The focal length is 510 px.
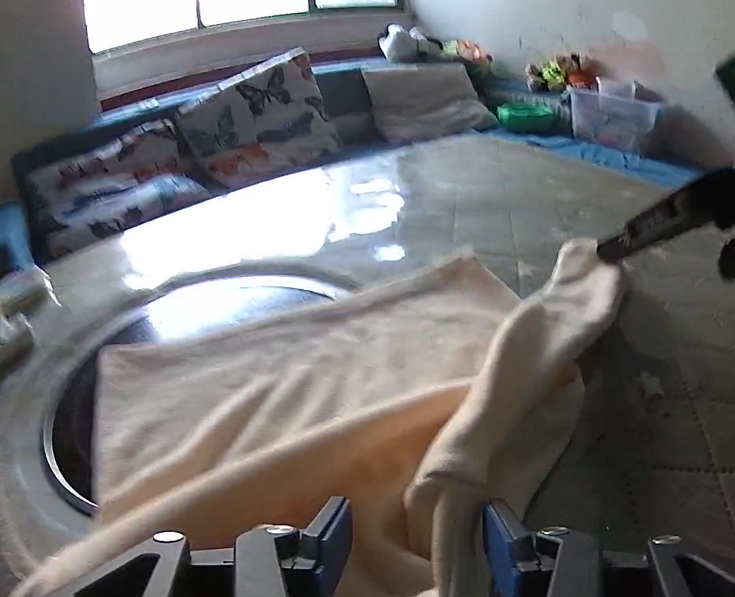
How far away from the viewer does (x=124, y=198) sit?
159.3 cm

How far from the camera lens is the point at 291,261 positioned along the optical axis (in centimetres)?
44.2

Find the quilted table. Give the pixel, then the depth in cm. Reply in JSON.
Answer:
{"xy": [725, 438], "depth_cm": 22.0}

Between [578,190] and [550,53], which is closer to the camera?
[578,190]

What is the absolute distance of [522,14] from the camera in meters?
2.338

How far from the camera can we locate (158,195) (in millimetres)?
1622

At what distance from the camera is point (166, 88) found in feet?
6.972

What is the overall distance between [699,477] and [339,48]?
2.884 metres

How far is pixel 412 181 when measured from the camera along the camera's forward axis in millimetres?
617

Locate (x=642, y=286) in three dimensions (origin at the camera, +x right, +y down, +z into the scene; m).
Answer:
(0.216, -0.016, 0.364)

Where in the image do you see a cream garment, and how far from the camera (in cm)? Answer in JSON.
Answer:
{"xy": [279, 383], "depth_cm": 29.7}

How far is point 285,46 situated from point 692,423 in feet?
9.542

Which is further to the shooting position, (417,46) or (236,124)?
(417,46)

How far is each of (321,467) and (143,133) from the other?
190.0cm

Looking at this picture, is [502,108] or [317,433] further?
[502,108]

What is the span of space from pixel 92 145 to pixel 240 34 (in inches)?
46.79

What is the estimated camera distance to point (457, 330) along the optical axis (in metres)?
0.318

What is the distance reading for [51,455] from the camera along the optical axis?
25.9 centimetres

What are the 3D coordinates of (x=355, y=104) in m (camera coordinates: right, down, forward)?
(-0.070, -0.904, 2.253)
